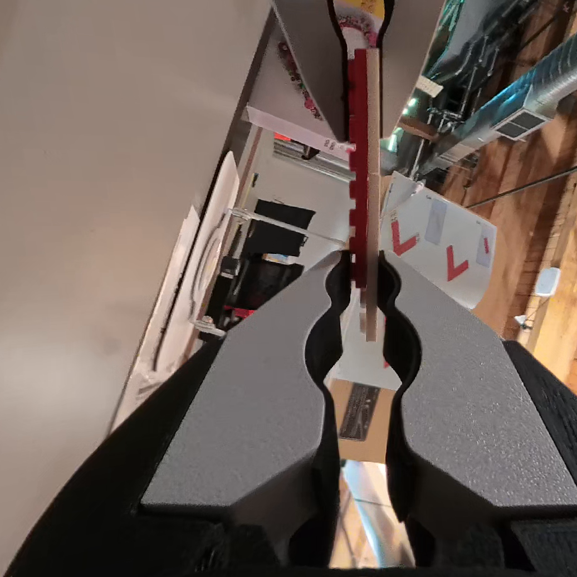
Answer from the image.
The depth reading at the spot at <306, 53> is 5.1 inches.
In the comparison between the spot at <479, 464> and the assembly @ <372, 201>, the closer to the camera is the spot at <479, 464>.
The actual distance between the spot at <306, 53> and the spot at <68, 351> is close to 7.0 inches.
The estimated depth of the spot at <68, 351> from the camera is 9.2 inches.
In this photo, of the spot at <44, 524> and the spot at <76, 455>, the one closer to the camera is the spot at <44, 524>.
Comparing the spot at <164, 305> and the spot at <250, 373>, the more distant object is the spot at <164, 305>.
